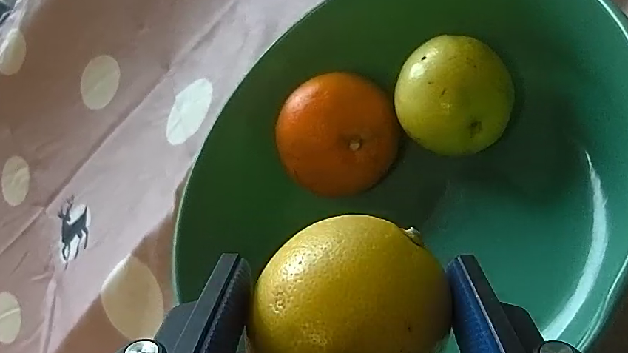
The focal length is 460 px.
Query: If I drag the smaller yellow-green fruit at (455, 94) straight away from the large yellow citrus fruit at (348, 310), which way does it move in the image, right or left?
Result: right
Query: Which would a lidar pulse from the camera bounce back from later: the smaller yellow-green fruit at (455, 94) or the large yellow citrus fruit at (348, 310)?
Result: the smaller yellow-green fruit
Query: If you cut the picture in two and binned the half with the smaller yellow-green fruit at (455, 94), which half, right or left, did you bin?
Result: right
